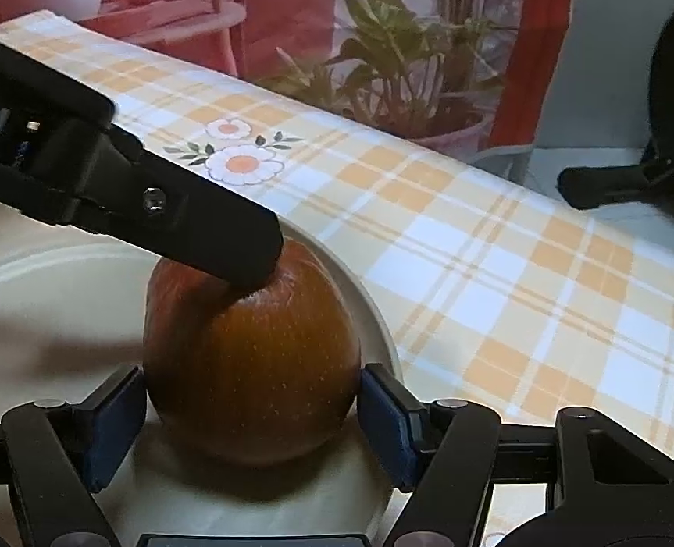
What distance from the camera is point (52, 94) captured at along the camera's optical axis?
6.2 centimetres

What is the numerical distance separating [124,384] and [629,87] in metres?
1.43

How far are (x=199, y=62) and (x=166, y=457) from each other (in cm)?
56.2

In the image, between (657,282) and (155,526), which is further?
(657,282)

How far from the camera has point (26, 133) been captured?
0.06 meters

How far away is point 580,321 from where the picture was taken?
229mm

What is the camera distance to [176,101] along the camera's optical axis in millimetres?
344

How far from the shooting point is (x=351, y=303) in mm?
188

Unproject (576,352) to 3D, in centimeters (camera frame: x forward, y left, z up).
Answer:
(21.6, -9.6, -3.2)

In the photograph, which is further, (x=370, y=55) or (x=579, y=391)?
(x=370, y=55)

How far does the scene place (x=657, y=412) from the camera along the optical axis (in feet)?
0.64

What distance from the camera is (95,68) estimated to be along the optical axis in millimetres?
375

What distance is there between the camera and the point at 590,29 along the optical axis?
1157 mm

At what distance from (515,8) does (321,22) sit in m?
0.29

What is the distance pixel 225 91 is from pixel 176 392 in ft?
0.91

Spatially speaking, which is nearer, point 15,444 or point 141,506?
point 15,444

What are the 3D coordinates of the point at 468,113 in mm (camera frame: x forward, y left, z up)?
(825, -199, 232)

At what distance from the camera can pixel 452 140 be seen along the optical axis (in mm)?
850

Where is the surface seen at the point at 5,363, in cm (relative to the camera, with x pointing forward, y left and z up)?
(18.0, 11.5, -3.3)

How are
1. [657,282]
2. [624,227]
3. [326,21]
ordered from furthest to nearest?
[624,227], [326,21], [657,282]

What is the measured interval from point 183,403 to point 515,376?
0.421 feet

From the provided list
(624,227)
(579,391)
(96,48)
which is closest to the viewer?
(579,391)

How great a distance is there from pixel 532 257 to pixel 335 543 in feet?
0.72
